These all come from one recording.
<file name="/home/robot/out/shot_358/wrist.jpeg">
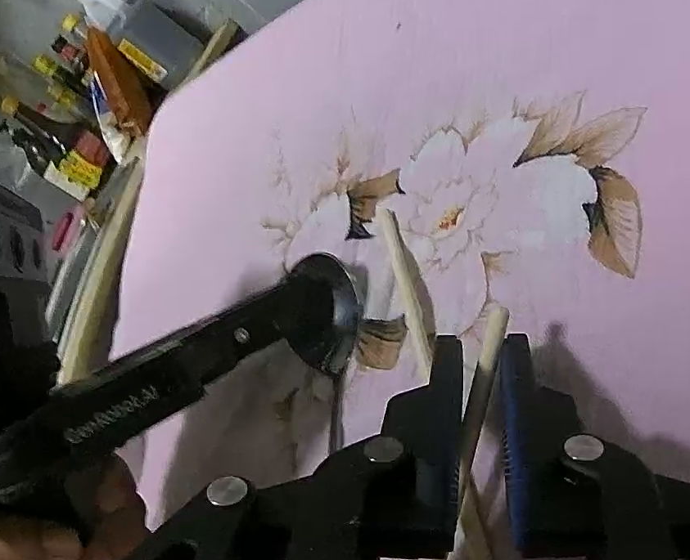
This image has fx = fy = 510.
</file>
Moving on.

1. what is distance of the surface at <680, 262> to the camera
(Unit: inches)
about 4.0 in
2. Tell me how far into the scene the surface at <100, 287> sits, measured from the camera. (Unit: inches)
about 21.6 in
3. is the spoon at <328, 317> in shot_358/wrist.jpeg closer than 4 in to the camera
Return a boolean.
false
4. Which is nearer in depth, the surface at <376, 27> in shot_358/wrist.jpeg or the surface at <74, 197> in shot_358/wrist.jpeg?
the surface at <376, 27> in shot_358/wrist.jpeg
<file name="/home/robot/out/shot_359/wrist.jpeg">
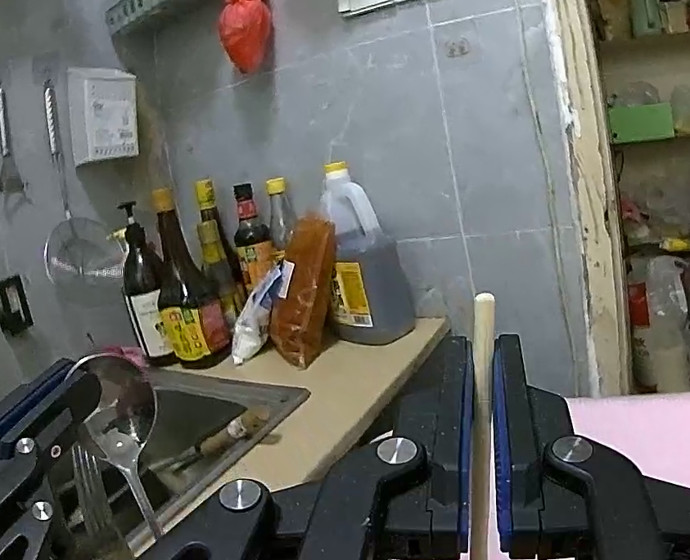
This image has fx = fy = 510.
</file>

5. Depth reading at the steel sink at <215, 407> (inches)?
about 25.1 in
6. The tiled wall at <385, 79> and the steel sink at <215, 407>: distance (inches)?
about 19.9 in
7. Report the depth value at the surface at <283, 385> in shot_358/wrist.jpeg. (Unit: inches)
about 8.0 in
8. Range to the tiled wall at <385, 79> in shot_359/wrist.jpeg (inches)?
about 26.6 in
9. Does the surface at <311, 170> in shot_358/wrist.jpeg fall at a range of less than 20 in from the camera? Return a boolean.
true
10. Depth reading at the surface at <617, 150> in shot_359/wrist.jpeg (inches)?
about 65.8 in
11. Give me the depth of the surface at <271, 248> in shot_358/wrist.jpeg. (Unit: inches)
about 10.4 in
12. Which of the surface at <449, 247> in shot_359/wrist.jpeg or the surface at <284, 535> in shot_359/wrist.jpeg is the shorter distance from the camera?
the surface at <284, 535> in shot_359/wrist.jpeg
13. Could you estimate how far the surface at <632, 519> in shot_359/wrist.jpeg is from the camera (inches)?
about 2.3 in
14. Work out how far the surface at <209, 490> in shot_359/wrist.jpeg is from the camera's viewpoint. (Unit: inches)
about 17.2 in
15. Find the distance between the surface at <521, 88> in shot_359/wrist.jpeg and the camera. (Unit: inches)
about 23.1 in
